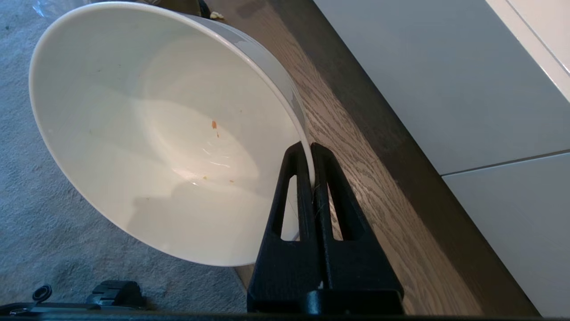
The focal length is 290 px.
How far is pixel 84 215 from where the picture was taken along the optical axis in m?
0.664

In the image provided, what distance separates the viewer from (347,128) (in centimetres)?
71.3

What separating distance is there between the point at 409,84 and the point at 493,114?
16.0 cm

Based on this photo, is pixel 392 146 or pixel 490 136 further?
pixel 392 146

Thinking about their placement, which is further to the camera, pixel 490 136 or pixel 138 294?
pixel 138 294

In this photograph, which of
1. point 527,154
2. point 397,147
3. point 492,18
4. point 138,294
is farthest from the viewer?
point 397,147

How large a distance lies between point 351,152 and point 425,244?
27.7 cm

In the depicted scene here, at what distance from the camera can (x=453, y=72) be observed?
399 mm

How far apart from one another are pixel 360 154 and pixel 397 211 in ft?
0.533

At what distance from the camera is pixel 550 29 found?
30.1cm

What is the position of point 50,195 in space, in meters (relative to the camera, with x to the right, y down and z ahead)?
(-0.556, 0.078, 0.671)

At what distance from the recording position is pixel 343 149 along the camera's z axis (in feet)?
2.315

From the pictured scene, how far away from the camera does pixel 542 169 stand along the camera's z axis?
359 mm

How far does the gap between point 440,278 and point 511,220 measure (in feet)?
0.879

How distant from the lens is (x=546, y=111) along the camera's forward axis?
31.3cm

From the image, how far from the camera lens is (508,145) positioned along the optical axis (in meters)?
0.384

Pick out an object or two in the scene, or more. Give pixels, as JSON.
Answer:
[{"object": "dish", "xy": [156, 133]}]

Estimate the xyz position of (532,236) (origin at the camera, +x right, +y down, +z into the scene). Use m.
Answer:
(0.383, 0.114, 0.443)
